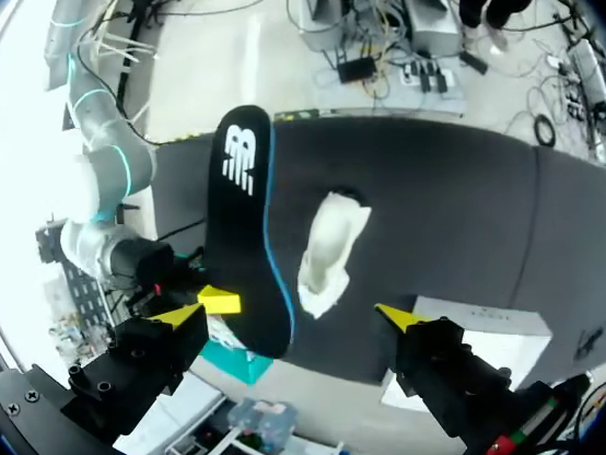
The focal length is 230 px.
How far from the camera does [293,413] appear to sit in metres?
1.799

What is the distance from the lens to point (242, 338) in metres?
0.231

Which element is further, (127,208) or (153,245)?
(127,208)

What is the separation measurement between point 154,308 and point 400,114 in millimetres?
1163

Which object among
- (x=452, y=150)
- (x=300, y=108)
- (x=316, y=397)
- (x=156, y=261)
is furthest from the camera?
(x=316, y=397)

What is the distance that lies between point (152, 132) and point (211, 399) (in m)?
3.247

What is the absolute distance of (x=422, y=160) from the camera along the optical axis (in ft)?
1.300

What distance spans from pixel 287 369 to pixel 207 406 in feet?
4.998

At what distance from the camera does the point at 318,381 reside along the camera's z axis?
1639 mm

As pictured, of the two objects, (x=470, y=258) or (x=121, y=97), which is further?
(x=121, y=97)

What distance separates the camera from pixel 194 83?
1.512 metres

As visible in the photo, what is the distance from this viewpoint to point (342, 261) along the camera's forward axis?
0.417 meters

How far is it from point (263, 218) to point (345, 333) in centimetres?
49.0

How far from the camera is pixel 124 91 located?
1969 millimetres

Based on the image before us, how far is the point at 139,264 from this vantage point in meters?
0.206

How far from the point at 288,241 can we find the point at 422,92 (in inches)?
37.42

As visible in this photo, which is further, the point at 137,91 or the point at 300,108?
the point at 137,91

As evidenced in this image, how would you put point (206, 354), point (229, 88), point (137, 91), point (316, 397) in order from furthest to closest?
point (137, 91)
point (316, 397)
point (229, 88)
point (206, 354)

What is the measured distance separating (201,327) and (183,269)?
6.67 inches

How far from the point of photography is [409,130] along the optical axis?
0.393 metres

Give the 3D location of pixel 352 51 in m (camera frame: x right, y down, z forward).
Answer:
(0.266, -0.891, 0.908)

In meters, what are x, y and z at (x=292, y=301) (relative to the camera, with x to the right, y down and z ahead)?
(-0.026, 0.197, 0.593)

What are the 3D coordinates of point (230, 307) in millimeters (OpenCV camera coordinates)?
(-70, 79, 208)
